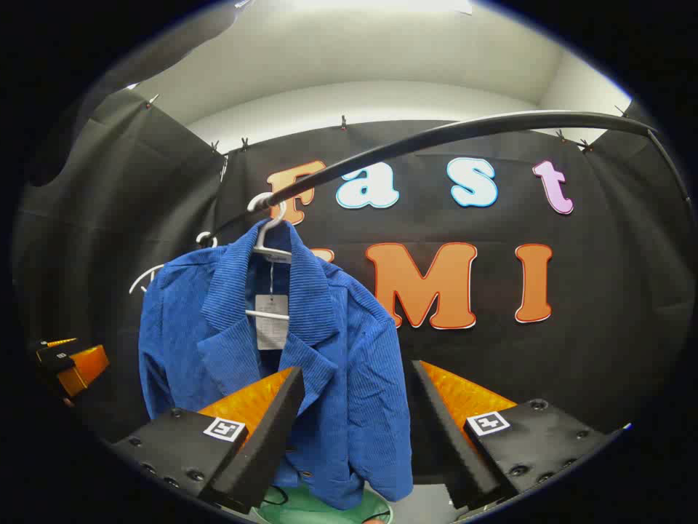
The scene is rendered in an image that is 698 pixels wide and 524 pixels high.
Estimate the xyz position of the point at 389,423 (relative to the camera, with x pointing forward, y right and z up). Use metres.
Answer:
(0.259, 0.057, -0.263)

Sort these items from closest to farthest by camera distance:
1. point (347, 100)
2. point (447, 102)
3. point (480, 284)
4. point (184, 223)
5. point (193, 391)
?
point (193, 391)
point (480, 284)
point (184, 223)
point (447, 102)
point (347, 100)

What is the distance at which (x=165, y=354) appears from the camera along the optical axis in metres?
0.251

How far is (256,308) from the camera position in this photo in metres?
0.325

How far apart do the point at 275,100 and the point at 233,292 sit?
99.20 inches

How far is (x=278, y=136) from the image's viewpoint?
40.27 inches

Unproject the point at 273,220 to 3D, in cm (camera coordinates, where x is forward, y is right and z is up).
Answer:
(34.1, -11.5, 7.3)

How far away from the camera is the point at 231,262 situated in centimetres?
29.0

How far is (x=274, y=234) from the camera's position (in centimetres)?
34.7

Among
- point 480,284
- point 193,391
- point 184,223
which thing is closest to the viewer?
point 193,391

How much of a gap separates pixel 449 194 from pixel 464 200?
0.192ft

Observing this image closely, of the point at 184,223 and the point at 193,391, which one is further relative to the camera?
the point at 184,223

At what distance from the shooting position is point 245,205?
90.3 cm

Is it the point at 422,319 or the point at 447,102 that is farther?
the point at 447,102

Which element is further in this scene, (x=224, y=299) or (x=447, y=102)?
(x=447, y=102)

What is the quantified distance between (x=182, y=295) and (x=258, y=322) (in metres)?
0.136

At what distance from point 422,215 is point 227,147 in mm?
1140

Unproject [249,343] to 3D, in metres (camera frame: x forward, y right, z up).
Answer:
(0.265, -0.129, -0.118)

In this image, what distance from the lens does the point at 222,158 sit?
1052 mm

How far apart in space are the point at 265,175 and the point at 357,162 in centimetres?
88.4

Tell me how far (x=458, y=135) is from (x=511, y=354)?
76.6cm

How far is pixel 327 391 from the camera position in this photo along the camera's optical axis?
258mm

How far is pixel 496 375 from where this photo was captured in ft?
1.884
